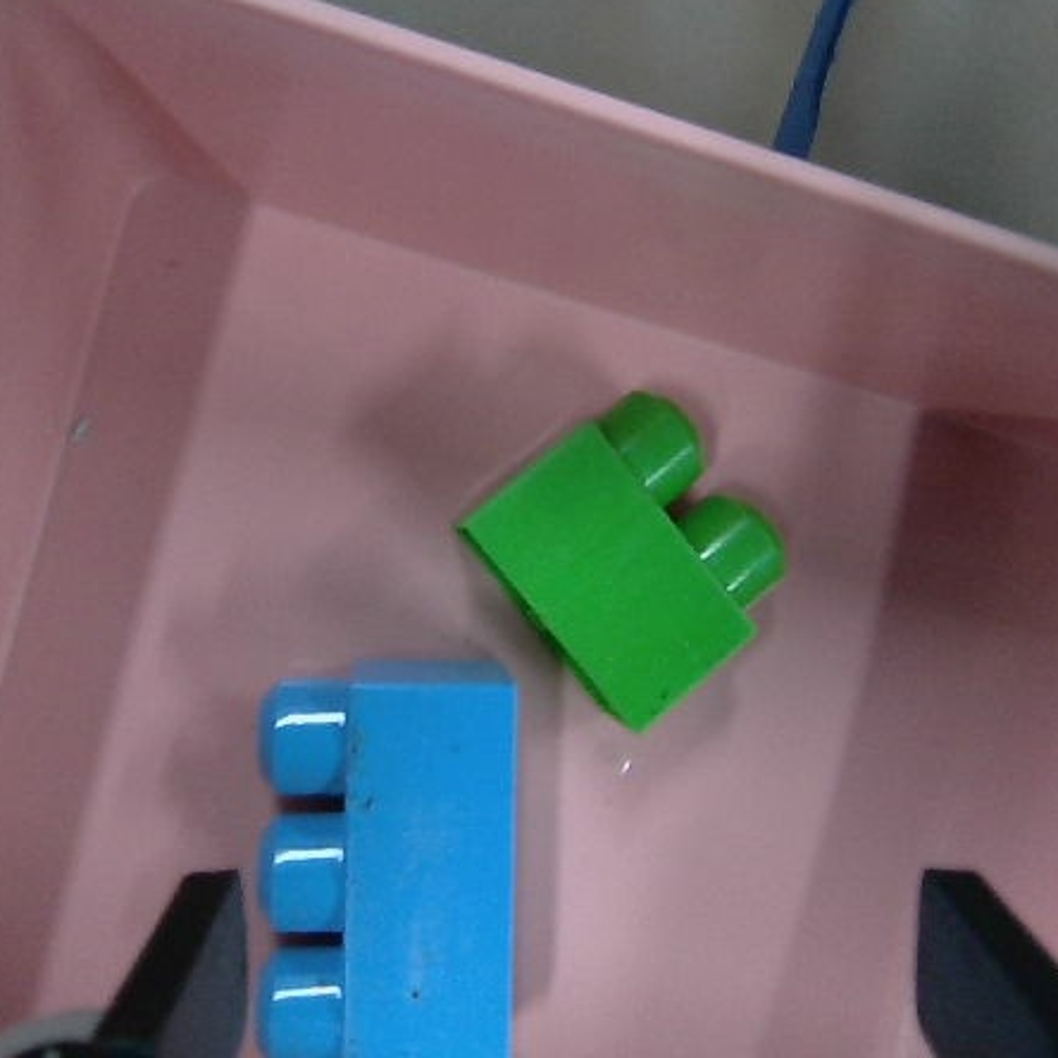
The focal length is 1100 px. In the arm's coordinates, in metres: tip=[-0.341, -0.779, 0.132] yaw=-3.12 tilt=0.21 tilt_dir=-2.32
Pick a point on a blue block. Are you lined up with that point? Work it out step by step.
Blue block: pixel (399, 868)
Spot straight below the gripper: (504, 763)
Error right in the image ≈ -0.023 m
Error up in the image ≈ -0.022 m
Image right, in the arm's axes = (cos(yaw), sin(yaw)) = (cos(-3.12), sin(-3.12)) = (-1.000, -0.022)
Image up, in the arm's axes = (-sin(yaw), cos(yaw)) = (0.022, -1.000)
Move = error right × image right + error up × image up = -0.023 × (-1.000, -0.022) + (-0.022) × (0.022, -1.000) = (0.023, 0.023) m
Goal = tip + move = (-0.341, -0.779) + (0.023, 0.023) = (-0.318, -0.756) m
Distance to move = √(0.023² + 0.023²) = 0.033 m
Lined up (within 0.02 m)? 0.033 ≥ 0.02, so no
